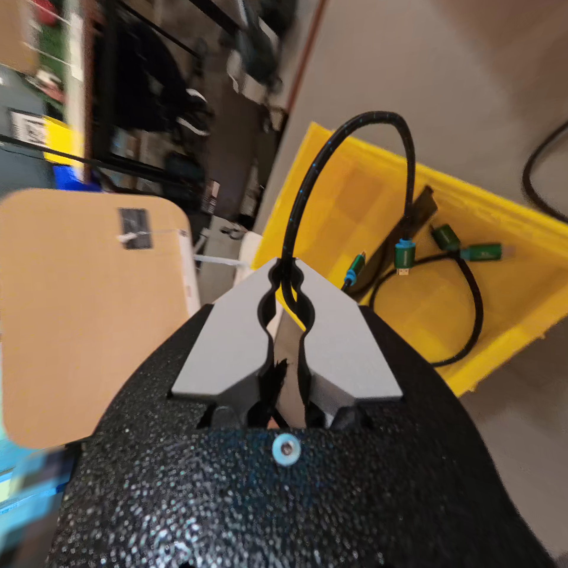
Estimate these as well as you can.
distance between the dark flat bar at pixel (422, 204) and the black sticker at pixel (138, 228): 40.4 cm.
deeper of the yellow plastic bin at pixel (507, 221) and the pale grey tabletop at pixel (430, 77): The pale grey tabletop.
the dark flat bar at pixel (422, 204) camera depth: 24.9 cm.
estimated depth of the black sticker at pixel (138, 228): 38.4 cm.
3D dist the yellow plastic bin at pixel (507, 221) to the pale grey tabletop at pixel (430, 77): 21.6 cm.
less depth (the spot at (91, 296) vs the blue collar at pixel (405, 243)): The blue collar at pixel (405, 243).
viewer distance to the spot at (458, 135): 27.0 cm.
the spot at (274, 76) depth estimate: 46.2 cm.
